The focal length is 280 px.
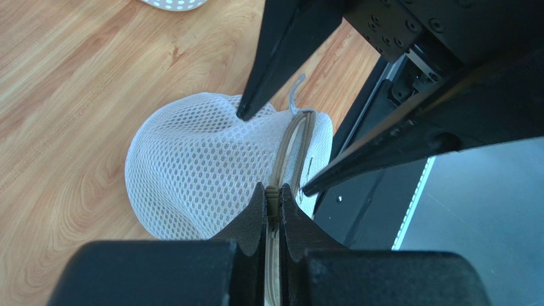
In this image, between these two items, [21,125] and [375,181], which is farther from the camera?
[375,181]

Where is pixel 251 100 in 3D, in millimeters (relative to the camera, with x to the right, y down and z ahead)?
(-12, -28, 142)

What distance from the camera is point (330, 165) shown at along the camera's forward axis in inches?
5.35

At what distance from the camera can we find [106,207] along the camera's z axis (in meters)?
0.253

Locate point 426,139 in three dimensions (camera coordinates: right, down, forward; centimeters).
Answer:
(5.3, -0.6, 9.6)

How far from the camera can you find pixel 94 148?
257mm

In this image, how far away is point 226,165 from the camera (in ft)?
0.577

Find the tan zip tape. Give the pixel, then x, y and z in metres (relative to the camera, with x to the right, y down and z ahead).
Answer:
(288, 150), at (0.007, -0.003, 0.160)

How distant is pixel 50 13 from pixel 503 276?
2.194 ft

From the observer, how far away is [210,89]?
305 mm

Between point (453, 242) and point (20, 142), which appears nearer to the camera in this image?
point (20, 142)

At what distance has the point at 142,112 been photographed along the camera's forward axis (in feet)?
0.907

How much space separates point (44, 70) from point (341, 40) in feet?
1.120

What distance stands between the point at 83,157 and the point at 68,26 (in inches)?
5.09

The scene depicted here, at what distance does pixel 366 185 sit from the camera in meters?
0.356

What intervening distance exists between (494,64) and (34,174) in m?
0.318

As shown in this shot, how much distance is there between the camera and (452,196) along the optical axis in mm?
407

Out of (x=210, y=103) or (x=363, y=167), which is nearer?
(x=363, y=167)
